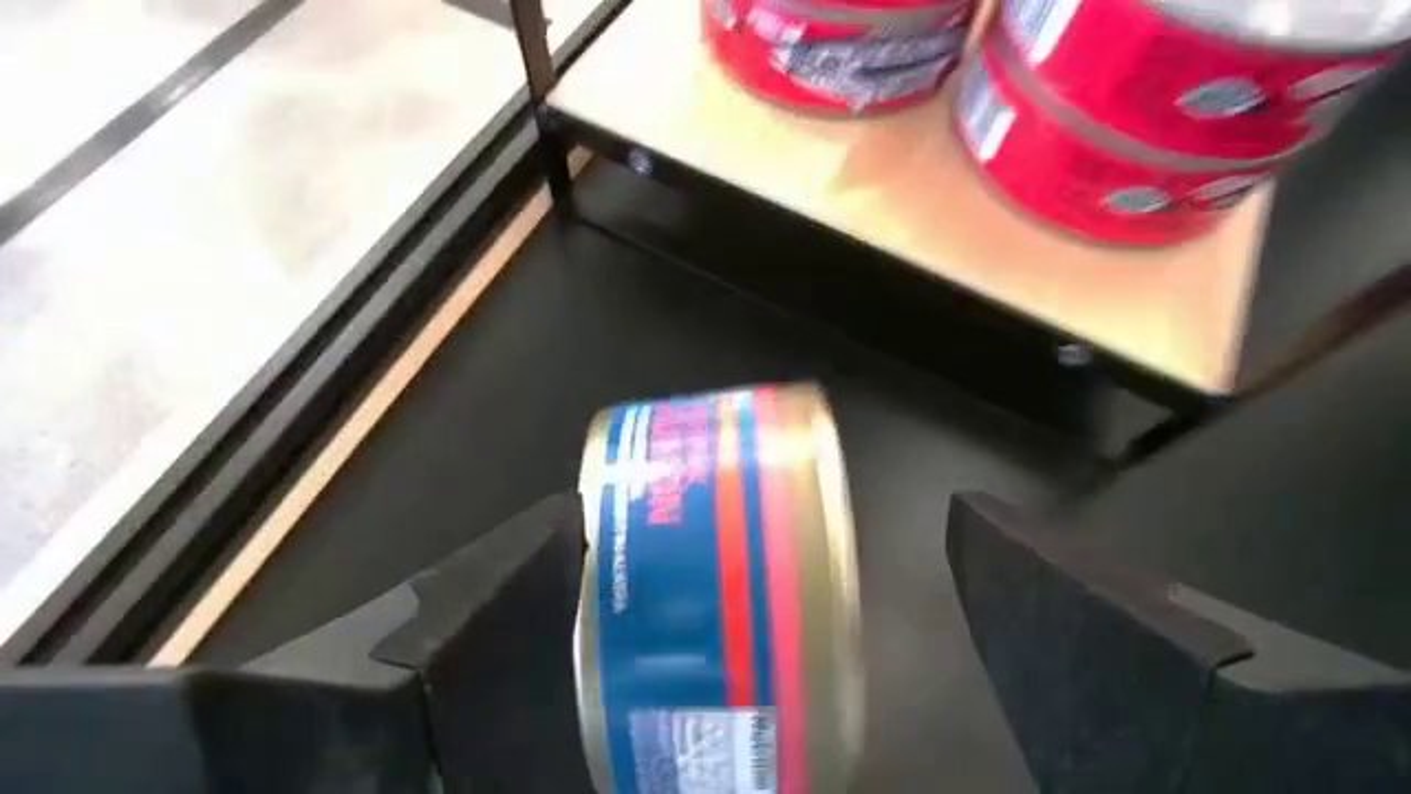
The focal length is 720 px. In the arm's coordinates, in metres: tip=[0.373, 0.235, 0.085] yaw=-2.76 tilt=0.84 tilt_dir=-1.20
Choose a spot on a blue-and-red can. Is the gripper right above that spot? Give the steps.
Blue-and-red can: at (711, 585)
Going straight down, the gripper lands at: (776, 529)
Error right in the picture ≈ -0.010 m
Error up in the picture ≈ -0.008 m
Picture right, in the arm's axes = (cos(yaw), sin(yaw)) = (cos(-2.76), sin(-2.76)) = (-0.928, -0.372)
Picture up, in the arm's axes = (-sin(yaw), cos(yaw)) = (0.372, -0.928)
Move = error right × picture right + error up × picture up = -0.010 × (-0.928, -0.372) + (-0.008) × (0.372, -0.928) = (0.006, 0.011) m
Goal = tip + move = (0.373, 0.235) + (0.006, 0.011) = (0.379, 0.246) m
Distance to move = √(0.006² + 0.011²) = 0.013 m
Lined up (within 0.02 m)? 0.013 < 0.02, so yes
